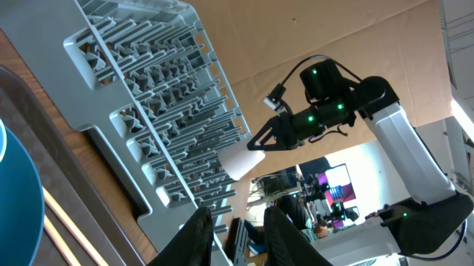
Q: How far are the fingers' ends from the blue plate near column 22, row 199? Reply in plain English.
A: Straight-line range from the fingertips to the blue plate near column 22, row 199: 215 mm.
